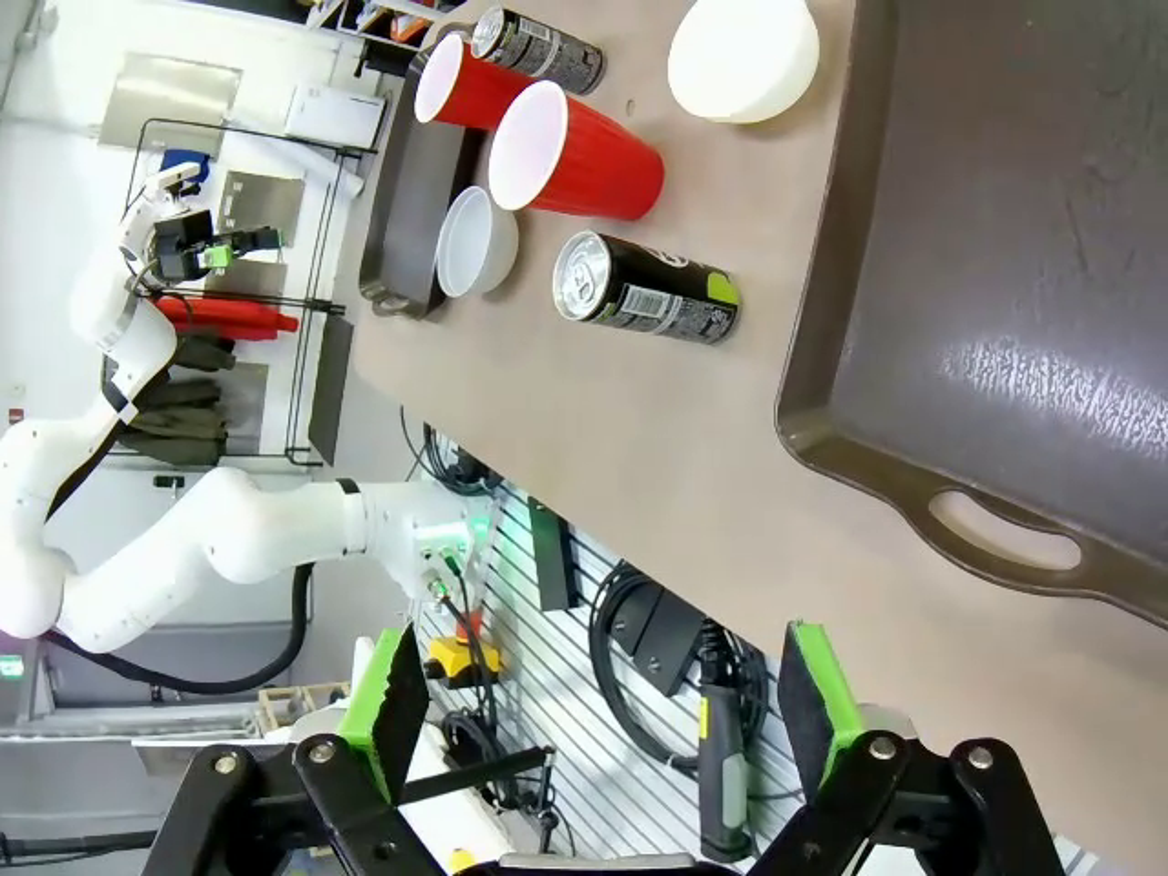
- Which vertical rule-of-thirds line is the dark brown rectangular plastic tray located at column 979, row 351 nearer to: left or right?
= right
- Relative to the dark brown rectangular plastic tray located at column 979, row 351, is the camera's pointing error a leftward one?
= yes
